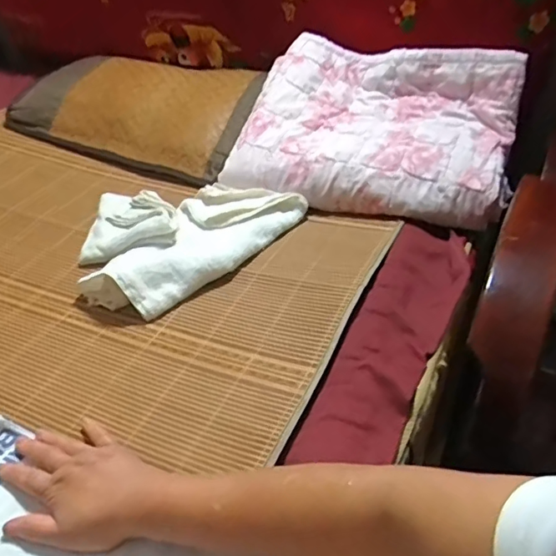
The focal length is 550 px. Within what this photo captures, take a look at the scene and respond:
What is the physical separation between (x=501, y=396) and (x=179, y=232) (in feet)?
1.657

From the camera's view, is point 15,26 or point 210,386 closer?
point 210,386

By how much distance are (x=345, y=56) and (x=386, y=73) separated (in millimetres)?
96

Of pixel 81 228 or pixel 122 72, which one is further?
pixel 122 72

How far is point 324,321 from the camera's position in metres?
0.671

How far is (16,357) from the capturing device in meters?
0.684

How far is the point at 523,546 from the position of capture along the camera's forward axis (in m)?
0.287

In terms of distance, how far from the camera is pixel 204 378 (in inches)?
24.92

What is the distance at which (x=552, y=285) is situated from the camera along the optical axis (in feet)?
1.908

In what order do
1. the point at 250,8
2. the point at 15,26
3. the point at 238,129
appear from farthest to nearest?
the point at 15,26 > the point at 250,8 > the point at 238,129

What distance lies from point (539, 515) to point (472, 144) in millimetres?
660

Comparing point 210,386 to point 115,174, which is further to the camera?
point 115,174

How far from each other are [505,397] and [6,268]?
0.722 metres

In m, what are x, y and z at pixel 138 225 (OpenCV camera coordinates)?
(-0.208, -0.078, 0.810)

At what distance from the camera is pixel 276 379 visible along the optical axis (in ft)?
2.019

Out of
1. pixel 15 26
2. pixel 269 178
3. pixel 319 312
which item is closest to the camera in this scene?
pixel 319 312

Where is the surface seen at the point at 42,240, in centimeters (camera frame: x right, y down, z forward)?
(-38.0, -6.0, 88.2)

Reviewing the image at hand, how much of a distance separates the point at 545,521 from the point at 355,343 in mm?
367

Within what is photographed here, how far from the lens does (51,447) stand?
1.798 feet

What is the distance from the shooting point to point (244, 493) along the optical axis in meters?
0.430

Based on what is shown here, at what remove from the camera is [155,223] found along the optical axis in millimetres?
805

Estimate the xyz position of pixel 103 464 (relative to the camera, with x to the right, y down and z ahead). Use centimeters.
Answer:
(-16.3, 17.5, 51.1)

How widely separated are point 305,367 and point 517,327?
0.747 ft
